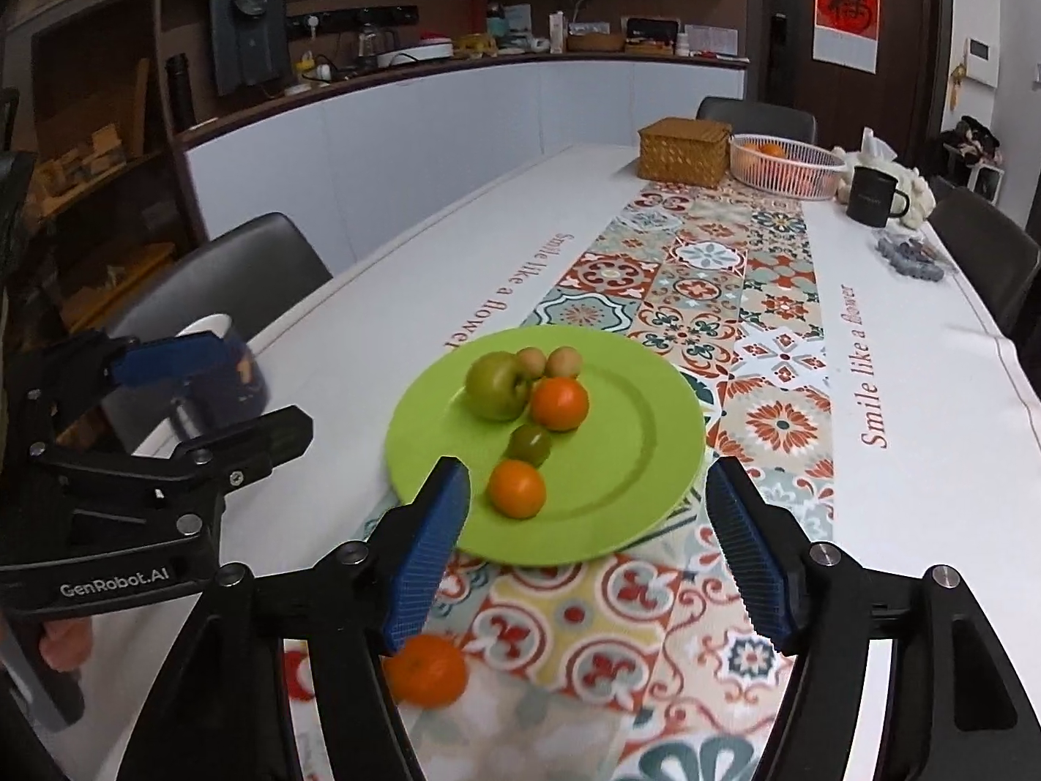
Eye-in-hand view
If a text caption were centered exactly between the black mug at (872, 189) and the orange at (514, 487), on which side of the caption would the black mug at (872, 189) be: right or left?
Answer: right
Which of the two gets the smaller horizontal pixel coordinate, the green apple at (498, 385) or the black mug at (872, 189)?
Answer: the green apple
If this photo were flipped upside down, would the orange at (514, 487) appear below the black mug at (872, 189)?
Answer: no
